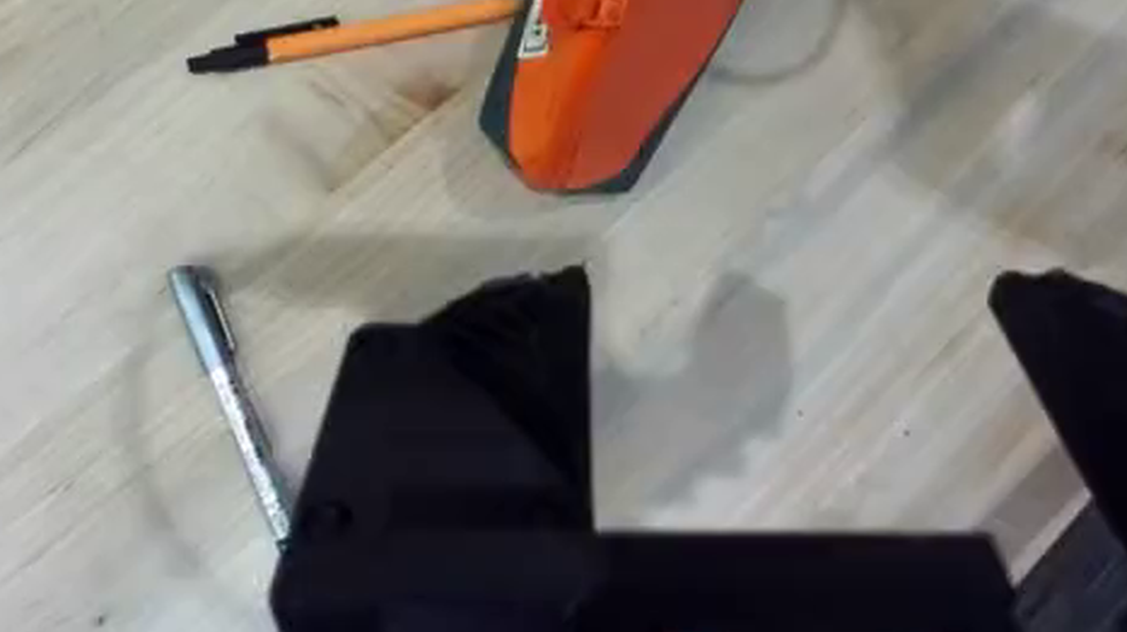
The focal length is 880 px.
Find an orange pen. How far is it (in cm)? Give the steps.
Location: (319, 37)
Edges: (190, 61), (518, 1)
Size in pixels = √((518 - 190)² + (61 - 1)²) = 333 px
Physical size ≈ 14.3 cm
Distance from the camera = focal length · physical size / size in pixels = 880 · 14.3 / 333 = 37.8 cm
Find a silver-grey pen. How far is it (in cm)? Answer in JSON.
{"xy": [196, 290], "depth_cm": 36.1}
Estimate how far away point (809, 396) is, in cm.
42.0
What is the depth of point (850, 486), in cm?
42.0
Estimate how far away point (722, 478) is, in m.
0.407
